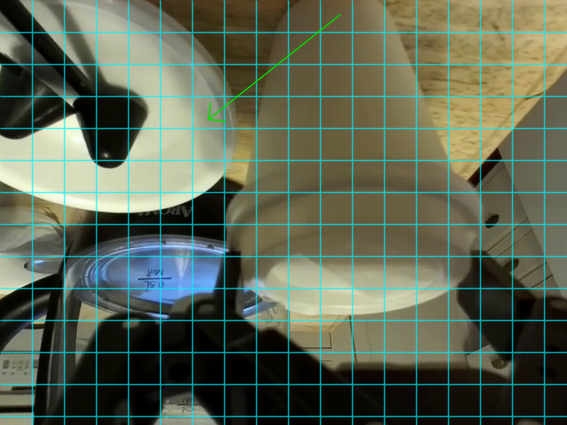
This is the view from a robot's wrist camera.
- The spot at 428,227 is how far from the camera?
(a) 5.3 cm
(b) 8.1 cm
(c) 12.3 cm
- c
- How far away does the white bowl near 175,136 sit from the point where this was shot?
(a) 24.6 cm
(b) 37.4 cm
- a
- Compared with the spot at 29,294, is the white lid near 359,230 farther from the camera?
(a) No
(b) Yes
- a
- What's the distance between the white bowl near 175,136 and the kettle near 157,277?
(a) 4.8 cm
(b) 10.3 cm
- b
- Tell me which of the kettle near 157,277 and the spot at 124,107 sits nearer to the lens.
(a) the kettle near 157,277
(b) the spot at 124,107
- b
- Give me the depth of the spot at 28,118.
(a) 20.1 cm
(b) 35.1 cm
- a
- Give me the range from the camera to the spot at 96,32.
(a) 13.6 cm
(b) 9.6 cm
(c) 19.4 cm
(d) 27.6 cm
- c
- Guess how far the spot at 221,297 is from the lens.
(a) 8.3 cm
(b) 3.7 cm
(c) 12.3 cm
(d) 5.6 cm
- c
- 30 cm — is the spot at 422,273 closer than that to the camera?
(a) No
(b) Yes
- b
